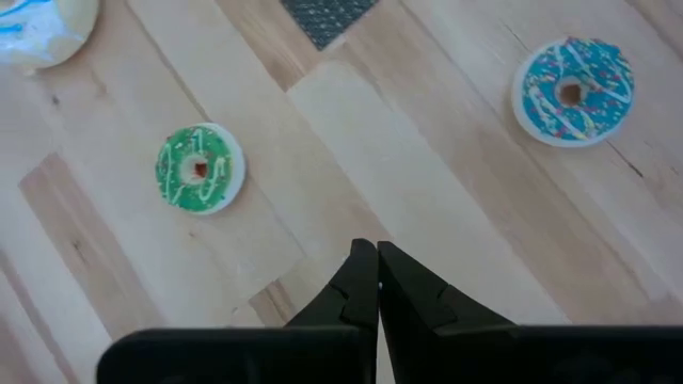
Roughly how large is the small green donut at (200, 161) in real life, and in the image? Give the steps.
Actual size ≈ 4.7 cm
Edge pixels: (158, 181), (244, 158)
Size in the image = √((244 − 158)² + (181 − 158)²) = 89 px
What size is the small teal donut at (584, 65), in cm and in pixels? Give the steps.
Actual size ≈ 4.6 cm
Edge pixels: (568, 146), (577, 38)
Size in the image = √((577 − 568)² + (146 − 38)²) = 108 px
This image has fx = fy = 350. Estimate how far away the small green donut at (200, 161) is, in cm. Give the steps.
Distance from the camera = focal length × actual size / size in the image = 350 × 4.7 / 89 = 18.5 cm
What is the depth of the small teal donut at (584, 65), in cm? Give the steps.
Distance from the camera = focal length × actual size / size in the image = 350 × 4.6 / 108 = 14.9 cm
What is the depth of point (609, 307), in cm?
16.0
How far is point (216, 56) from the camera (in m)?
0.199
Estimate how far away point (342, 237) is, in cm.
18.4
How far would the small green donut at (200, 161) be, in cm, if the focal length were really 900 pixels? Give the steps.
Distance from the camera = focal length × actual size / size in the image = 900 × 4.7 / 89 = 47.5 cm
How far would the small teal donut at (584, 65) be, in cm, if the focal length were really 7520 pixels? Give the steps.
Distance from the camera = focal length × actual size / size in the image = 7520 × 4.6 / 108 = 320.3 cm
